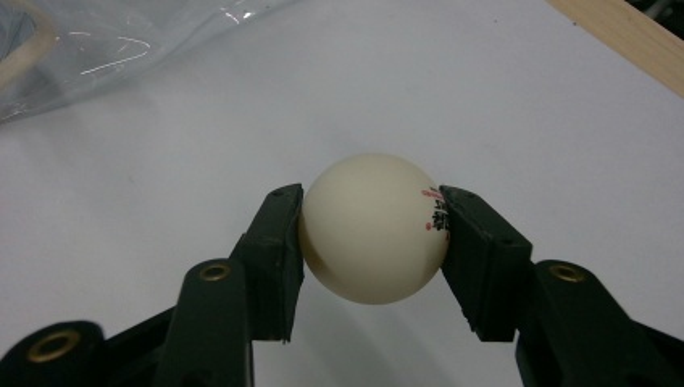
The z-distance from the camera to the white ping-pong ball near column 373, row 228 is eight centimetres.
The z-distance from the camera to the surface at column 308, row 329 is fifteen centimetres.
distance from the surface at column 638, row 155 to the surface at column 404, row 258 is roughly twenty centimetres
